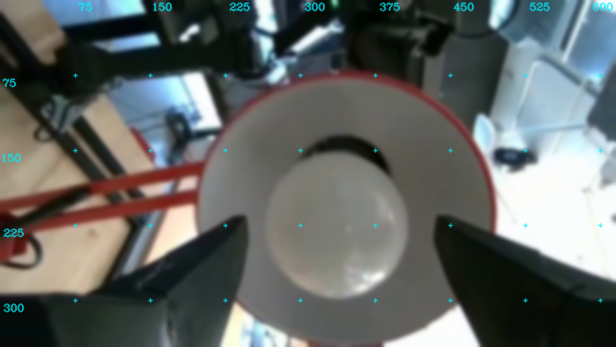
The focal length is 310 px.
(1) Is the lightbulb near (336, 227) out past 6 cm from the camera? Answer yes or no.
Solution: Yes.
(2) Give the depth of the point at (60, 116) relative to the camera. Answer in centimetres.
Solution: Approx. 57.8 cm.
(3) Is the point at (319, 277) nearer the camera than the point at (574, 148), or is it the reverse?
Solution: The point at (319, 277).
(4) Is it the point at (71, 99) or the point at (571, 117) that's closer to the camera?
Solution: The point at (71, 99).
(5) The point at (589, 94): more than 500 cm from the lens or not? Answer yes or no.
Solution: No.
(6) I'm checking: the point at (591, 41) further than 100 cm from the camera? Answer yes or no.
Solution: Yes.
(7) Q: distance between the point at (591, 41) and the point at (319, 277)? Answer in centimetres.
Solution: Approx. 230.8 cm.
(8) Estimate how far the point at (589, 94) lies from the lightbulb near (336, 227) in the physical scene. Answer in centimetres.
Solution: Approx. 290.0 cm.
